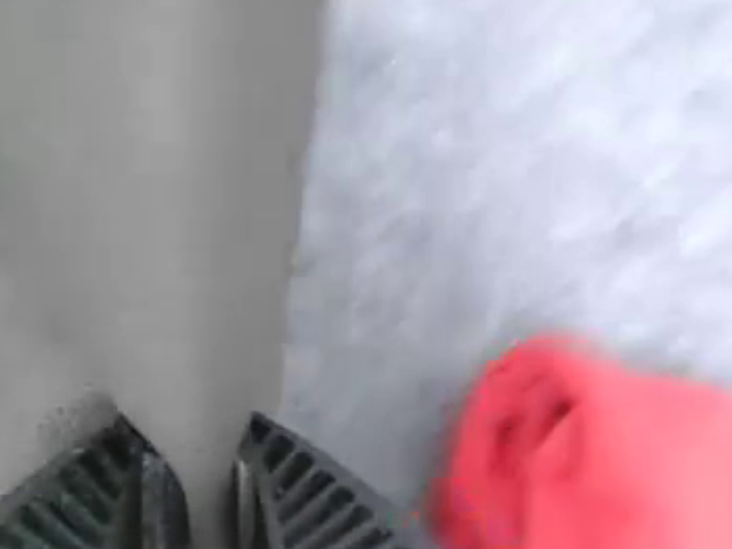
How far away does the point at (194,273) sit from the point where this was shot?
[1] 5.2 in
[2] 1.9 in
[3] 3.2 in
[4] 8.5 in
[1]
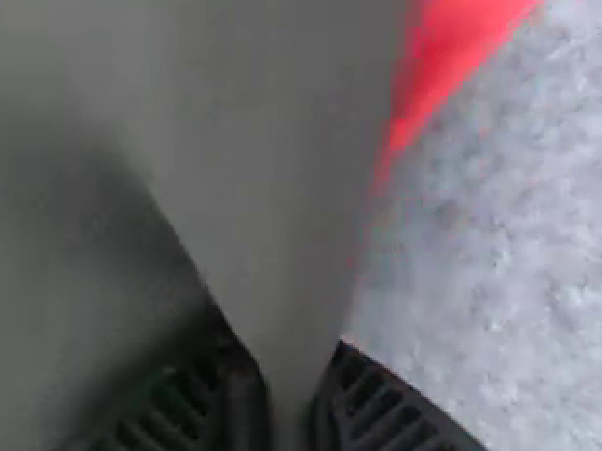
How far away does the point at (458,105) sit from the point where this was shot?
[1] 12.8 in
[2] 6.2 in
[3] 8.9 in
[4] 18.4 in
[2]
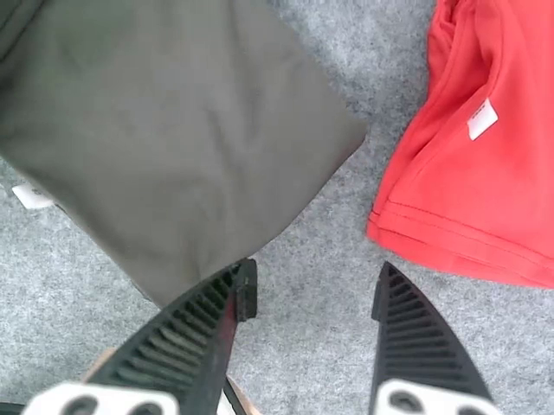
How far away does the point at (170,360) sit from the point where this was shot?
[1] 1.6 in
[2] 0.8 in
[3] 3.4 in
[3]
